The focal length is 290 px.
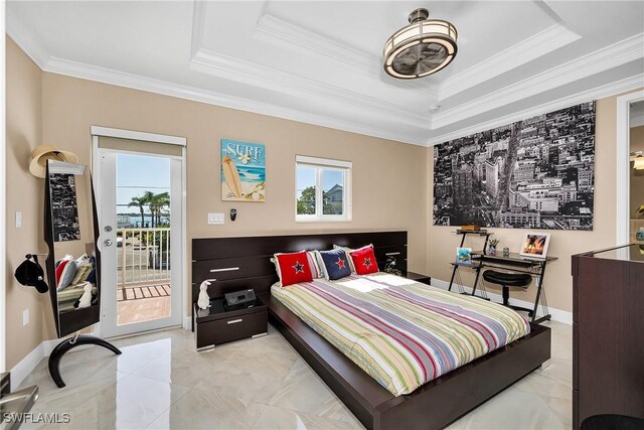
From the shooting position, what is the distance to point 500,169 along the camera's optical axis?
13.3 feet

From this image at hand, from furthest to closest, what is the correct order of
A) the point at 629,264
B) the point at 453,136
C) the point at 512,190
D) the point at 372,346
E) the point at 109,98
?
the point at 453,136 > the point at 512,190 > the point at 109,98 > the point at 372,346 > the point at 629,264

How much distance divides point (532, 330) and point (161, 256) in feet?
12.2

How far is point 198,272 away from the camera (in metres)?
3.20

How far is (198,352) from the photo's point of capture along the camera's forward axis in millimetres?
2701

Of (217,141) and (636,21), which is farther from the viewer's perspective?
(217,141)

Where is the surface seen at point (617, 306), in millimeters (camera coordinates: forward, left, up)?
(1200, -1219, -378)

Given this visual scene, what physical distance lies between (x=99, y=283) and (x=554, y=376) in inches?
154

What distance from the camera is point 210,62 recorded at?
2883 mm

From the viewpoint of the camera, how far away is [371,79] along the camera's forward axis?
3375 millimetres

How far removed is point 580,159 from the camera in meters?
3.30

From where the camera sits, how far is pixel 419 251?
202 inches

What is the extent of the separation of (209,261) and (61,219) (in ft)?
4.34

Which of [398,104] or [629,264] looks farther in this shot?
[398,104]

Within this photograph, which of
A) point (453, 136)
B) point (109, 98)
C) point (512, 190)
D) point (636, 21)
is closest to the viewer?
point (636, 21)

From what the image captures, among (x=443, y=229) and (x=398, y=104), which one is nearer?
(x=398, y=104)

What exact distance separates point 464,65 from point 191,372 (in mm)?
4089

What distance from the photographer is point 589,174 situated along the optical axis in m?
3.24

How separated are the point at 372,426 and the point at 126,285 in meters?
2.81

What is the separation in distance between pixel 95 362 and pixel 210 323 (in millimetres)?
973

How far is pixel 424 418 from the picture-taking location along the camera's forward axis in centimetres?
165

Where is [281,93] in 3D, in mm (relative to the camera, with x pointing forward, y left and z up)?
(3338, 468, 1397)

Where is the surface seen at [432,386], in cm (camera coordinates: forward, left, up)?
(171, -65, -100)
